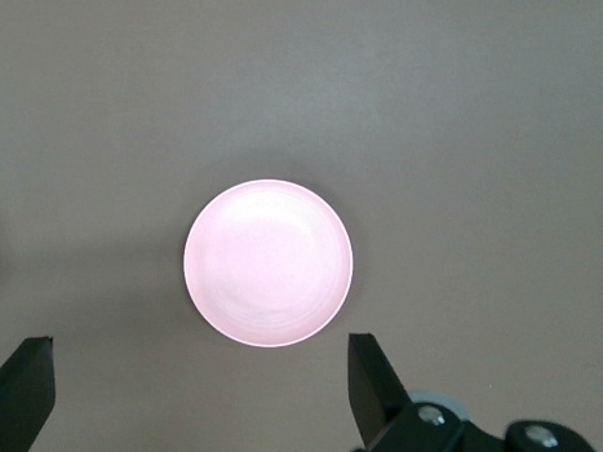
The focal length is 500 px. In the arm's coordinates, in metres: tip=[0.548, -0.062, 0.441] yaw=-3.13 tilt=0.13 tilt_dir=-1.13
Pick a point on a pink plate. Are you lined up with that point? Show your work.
Pink plate: pixel (267, 261)
Where the gripper would land: (241, 211)
Error right in the picture ≈ 0.030 m
Error up in the picture ≈ -0.060 m
Picture right, in the arm's axes = (cos(yaw), sin(yaw)) = (cos(-3.13), sin(-3.13)) = (-1.000, -0.012)
Picture up, in the arm's axes = (-sin(yaw), cos(yaw)) = (0.012, -1.000)
Move = error right × picture right + error up × picture up = 0.030 × (-1.000, -0.012) + (-0.060) × (0.012, -1.000) = (-0.031, 0.060) m
Goal = tip + move = (0.548, -0.062) + (-0.031, 0.060) = (0.517, -0.002) m
Distance to move = √((-0.031)² + 0.060²) = 0.068 m
Lined up (within 0.02 m)? 0.068 ≥ 0.02, so no
